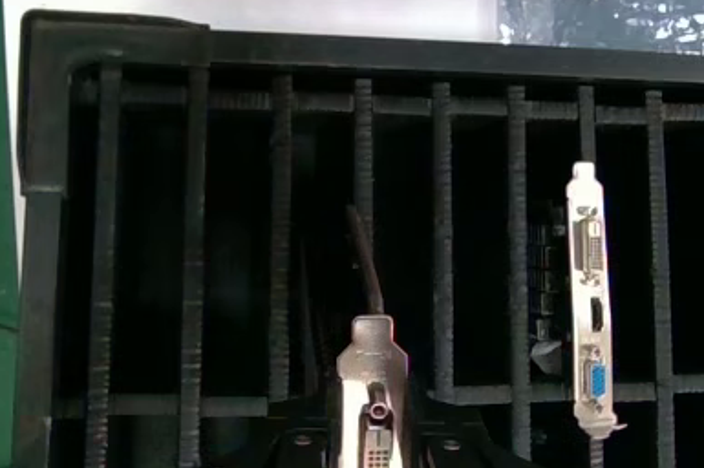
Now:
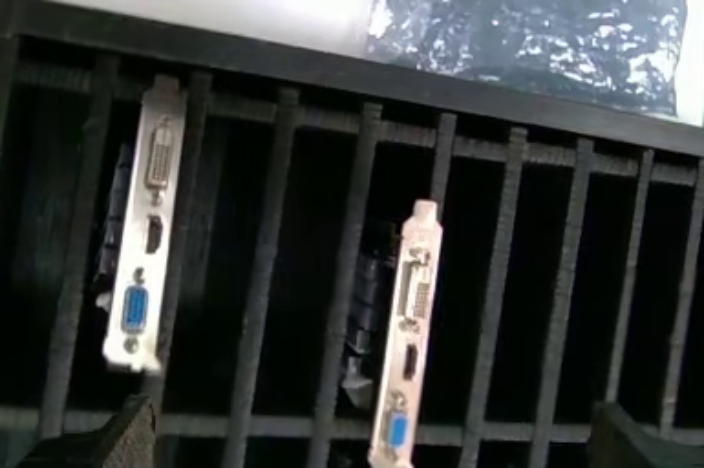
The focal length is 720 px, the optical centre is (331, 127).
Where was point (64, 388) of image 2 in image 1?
[286, 375]
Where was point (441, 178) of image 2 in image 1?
[590, 146]
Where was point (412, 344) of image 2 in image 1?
[595, 297]
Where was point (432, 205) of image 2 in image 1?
[589, 166]
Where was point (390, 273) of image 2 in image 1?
[559, 238]
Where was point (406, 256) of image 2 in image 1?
[575, 216]
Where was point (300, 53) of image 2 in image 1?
[449, 47]
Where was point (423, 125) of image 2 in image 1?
[564, 100]
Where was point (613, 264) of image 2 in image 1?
out of view
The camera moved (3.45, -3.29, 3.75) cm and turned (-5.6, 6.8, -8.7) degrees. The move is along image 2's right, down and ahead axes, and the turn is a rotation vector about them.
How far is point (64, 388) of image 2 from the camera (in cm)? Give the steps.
Match in image 1: (286, 375)
Lens distortion: small
Corrected for the turn = (286, 375) rotated by (5.6, -6.8, 8.7) degrees = (170, 286)
Parallax in x = 170 − 64 = 106 px
Pixels from centre = 170 − 331 = -161 px
Depth = (focal length × move right − pixels from centre × move ahead) / parallax = (720 × 3.45 − (-161) × 3.75) / 106 = (2484 − (-603.75)) / 106 = 3087.75 / 106 = 29.1 cm
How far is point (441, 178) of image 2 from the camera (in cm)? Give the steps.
Match in image 1: (590, 146)
Lens distortion: small
Corrected for the turn = (590, 146) rotated by (5.6, -6.8, 8.7) degrees = (497, 108)
Parallax in y = 108 − 178 = -70 px
Pixels from centre = 108 − 127 = -19 px
Depth = (focal length × move down − pixels from centre × move ahead) / parallax = (720 × (-3.29) − (-19) × 3.75) / (-70) = (-2368.8 − (-71.25)) / (-70) = -2297.55 / (-70) = 32.8 cm
